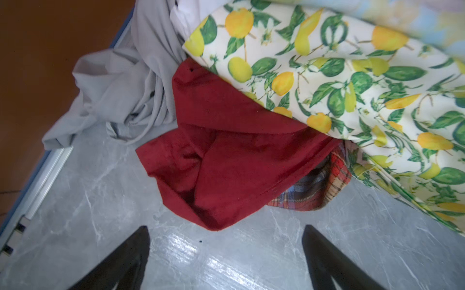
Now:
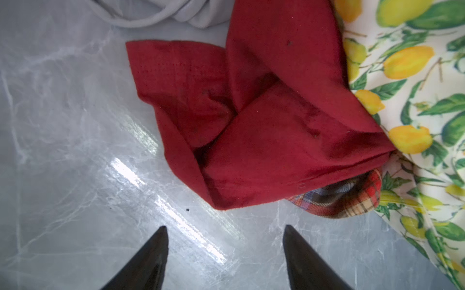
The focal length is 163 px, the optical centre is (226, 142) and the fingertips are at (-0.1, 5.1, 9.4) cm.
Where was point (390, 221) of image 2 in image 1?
[381, 191]
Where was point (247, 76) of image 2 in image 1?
[201, 136]
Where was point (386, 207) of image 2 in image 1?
[367, 179]
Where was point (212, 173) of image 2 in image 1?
[202, 205]
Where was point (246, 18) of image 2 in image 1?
[181, 112]
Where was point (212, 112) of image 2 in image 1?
[189, 165]
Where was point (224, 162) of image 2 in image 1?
[204, 194]
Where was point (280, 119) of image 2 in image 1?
[230, 151]
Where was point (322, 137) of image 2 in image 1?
[271, 148]
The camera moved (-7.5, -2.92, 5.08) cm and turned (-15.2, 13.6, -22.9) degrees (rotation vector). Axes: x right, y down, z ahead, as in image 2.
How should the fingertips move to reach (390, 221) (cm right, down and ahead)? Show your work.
Same point in image 1: (381, 191)
Lens distortion: small
With the camera's turn undone = (381, 191) rotated by (15.2, -13.6, 22.9) degrees = (297, 181)
Parallax in x = 297 − 390 = -93 px
Pixels from centre = 297 − 226 = 71 px
Depth = (focal length × move right − pixels from centre × move ahead) / parallax = (163 × (-7.5) − 71 × 5.08) / (-93) = (-1222.5 − 360.68) / (-93) = -1583.18 / (-93) = 17.0 cm
Right of the camera ≈ 17.1 cm
Down from the camera ≈ 7.8 cm
Offset = (right, down, depth) − fingertips = (17.1, 7.8, 17.0) − (-0.1, 5.1, 9.4) = (17.2, 2.7, 7.6) cm
Between the fingers? no
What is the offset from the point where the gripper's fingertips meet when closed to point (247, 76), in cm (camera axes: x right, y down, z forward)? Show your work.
Same point in image 1: (201, 136)
Lens distortion: small
With the camera's turn undone = (201, 136) rotated by (15.2, -13.6, 22.9) degrees = (172, 71)
Parallax in x = 172 − 247 = -75 px
Pixels from centre = 172 − 226 = -54 px
Depth = (focal length × move right − pixels from centre × move ahead) / parallax = (163 × (-7.5) − (-54) × 5.08) / (-75) = (-1222.5 − (-274.32)) / (-75) = -948.18 / (-75) = 12.6 cm
Right of the camera ≈ 1.6 cm
Down from the camera ≈ -4.8 cm
Offset = (right, down, depth) − fingertips = (1.6, -4.8, 12.6) − (-0.1, 5.1, 9.4) = (1.7, -9.9, 3.2) cm
Between the fingers? no
